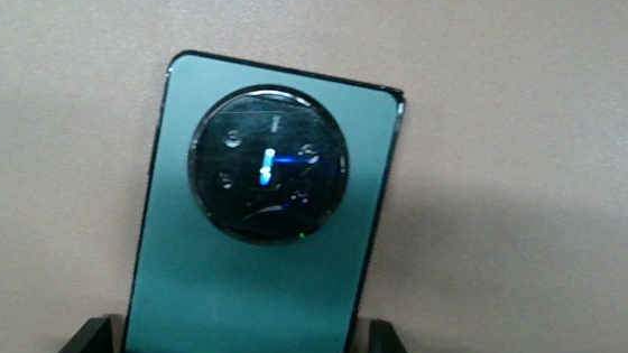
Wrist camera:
- claw alignment to the green phone at 247,272: 0.003 meters to the right; 0.032 meters up.
